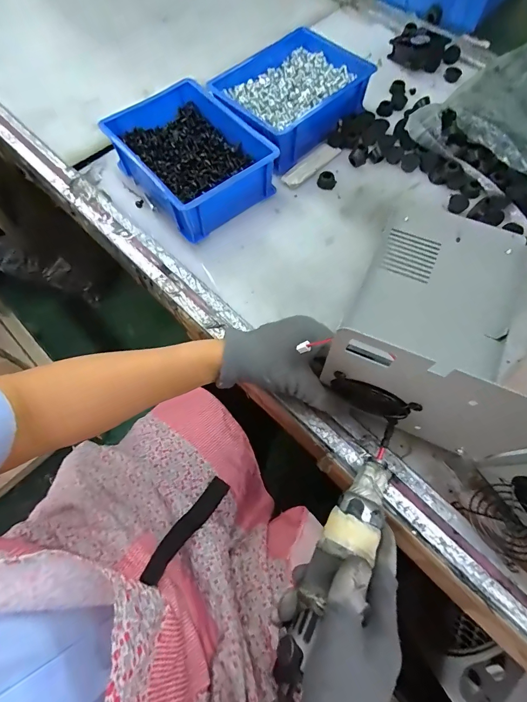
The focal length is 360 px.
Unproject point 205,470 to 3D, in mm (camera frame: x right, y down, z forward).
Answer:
(-74, 155, 469)

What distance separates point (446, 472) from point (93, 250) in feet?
4.037

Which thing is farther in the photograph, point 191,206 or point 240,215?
point 240,215

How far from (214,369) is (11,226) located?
115.1cm

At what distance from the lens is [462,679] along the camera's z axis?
53.5 centimetres

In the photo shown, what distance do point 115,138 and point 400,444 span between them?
493 mm

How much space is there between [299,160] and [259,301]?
228mm

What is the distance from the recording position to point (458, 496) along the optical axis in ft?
1.104

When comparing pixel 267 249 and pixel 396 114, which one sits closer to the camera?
pixel 267 249

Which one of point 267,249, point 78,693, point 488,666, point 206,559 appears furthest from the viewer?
point 488,666

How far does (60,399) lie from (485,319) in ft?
1.395

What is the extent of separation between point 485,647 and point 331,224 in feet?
2.145

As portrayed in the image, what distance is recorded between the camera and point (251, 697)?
12.67 inches

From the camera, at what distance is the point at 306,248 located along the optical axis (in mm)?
455

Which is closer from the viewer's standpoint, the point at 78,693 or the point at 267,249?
the point at 78,693

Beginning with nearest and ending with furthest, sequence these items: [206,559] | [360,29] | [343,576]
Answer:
1. [343,576]
2. [206,559]
3. [360,29]

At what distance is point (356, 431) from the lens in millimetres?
361

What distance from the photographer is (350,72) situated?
518 mm

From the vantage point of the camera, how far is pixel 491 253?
40.9 cm

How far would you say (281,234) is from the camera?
0.470 m

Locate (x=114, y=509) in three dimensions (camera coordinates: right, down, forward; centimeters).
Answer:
(-17.6, 18.7, 42.8)

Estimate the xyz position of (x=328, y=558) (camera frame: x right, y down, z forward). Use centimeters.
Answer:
(4.9, 15.9, 27.8)

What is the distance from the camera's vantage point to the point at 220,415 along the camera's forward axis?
0.514 meters
